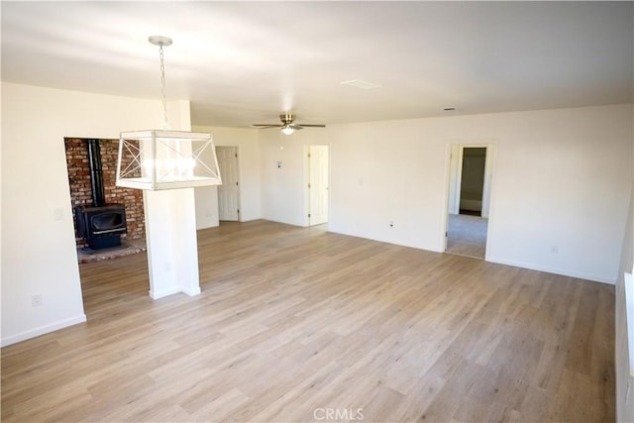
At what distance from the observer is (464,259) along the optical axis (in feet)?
19.4

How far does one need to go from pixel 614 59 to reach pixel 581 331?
8.80ft

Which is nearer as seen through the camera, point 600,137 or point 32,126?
point 32,126

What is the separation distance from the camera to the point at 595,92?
3551mm

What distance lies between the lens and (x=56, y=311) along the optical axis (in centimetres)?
357

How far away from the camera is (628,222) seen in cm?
419

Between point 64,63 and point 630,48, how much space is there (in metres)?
3.81

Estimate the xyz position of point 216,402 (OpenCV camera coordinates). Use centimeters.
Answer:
(-75, 142, 250)

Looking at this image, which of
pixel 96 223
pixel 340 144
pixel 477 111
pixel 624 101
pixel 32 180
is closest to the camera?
pixel 32 180

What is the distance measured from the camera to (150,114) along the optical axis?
4.03 metres

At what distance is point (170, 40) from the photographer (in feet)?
6.44

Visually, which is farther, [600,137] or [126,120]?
[600,137]

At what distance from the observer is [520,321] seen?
12.2 ft

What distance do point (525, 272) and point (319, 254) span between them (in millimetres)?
3346

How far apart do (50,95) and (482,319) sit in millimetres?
5083

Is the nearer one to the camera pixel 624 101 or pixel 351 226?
pixel 624 101

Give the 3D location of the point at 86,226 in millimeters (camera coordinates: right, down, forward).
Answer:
(-4261, 275, 6219)

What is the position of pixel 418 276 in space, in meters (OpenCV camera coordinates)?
(1.53, 0.98, 5.05)

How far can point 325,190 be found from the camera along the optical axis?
29.5 ft

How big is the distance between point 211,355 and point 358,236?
4811mm

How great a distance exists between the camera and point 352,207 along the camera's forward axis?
7496 millimetres

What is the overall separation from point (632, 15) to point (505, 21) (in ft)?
1.84

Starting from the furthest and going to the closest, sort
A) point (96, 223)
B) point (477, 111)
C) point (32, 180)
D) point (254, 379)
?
point (96, 223) → point (477, 111) → point (32, 180) → point (254, 379)
